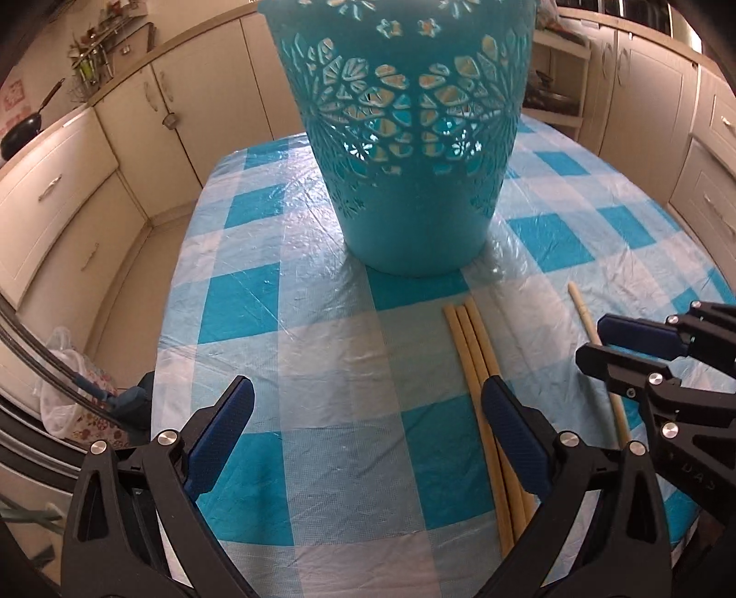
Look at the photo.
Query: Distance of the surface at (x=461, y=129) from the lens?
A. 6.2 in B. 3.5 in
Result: B.
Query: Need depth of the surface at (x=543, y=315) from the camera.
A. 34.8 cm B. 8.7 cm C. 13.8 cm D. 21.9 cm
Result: C.
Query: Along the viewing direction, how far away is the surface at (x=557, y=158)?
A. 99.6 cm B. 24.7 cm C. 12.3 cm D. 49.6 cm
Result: B.
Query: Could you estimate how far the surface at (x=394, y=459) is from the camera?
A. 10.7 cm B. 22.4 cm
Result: A.
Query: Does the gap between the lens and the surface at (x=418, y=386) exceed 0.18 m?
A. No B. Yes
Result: A.
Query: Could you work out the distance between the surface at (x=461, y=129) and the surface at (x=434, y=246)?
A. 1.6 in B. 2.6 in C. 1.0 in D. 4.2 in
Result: B.
